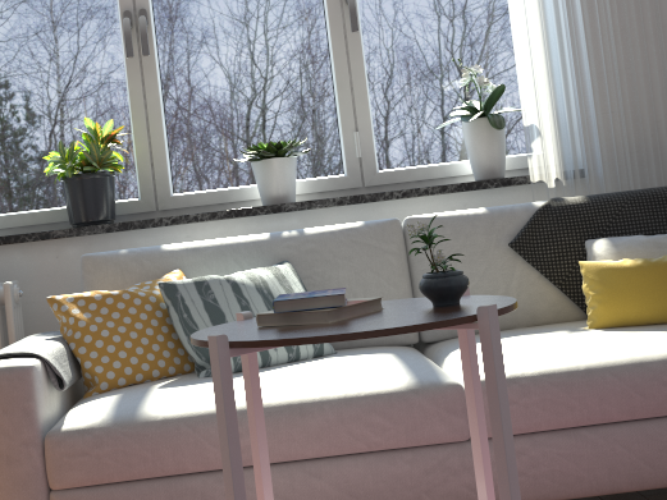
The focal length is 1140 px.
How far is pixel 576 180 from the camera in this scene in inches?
155

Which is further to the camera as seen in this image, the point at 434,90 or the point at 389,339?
the point at 434,90

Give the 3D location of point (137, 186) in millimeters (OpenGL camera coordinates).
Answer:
(-718, 234, -4126)

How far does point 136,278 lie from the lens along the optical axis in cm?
354

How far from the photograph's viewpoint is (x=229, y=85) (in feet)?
13.7

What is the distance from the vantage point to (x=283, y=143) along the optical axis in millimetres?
3958

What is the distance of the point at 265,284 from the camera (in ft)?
11.0

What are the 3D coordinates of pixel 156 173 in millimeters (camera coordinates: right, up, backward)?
(-646, 281, -4116)

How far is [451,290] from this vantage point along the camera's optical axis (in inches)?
84.1

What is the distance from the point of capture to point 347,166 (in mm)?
4164

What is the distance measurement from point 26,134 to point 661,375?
7.94 feet

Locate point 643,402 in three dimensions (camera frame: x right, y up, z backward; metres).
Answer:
(0.76, -0.37, -2.86)

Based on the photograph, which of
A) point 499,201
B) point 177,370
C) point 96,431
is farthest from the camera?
point 499,201

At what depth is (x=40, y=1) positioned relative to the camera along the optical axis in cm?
412

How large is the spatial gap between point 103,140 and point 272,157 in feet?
1.96

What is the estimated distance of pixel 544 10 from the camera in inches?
153

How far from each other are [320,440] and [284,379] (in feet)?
0.80

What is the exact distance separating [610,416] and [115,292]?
141cm

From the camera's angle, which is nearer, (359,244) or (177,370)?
(177,370)

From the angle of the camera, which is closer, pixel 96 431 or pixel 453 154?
pixel 96 431

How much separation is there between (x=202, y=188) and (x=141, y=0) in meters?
0.73

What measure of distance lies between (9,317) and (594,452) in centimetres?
189

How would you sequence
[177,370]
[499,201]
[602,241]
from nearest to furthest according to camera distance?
[177,370]
[602,241]
[499,201]
